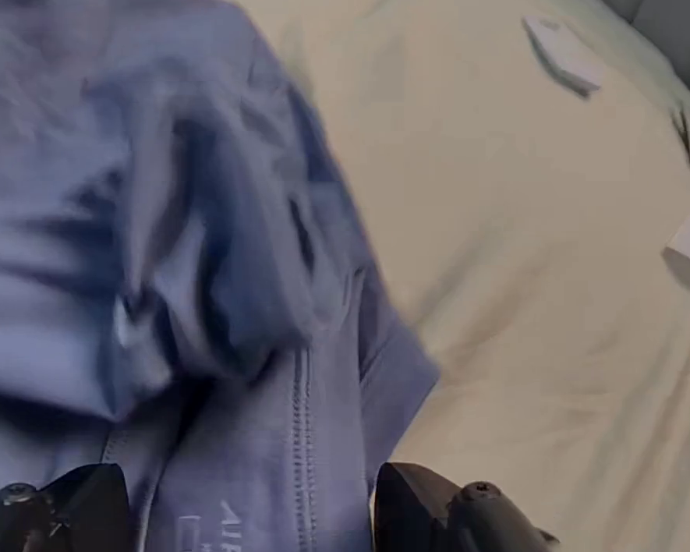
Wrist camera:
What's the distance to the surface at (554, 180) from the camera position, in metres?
0.244 m

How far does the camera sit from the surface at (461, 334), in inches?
6.5 in

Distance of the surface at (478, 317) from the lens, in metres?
0.173 m

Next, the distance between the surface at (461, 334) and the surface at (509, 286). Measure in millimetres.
39 mm

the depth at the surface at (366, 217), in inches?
7.3 in

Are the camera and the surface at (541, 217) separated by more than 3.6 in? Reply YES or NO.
YES

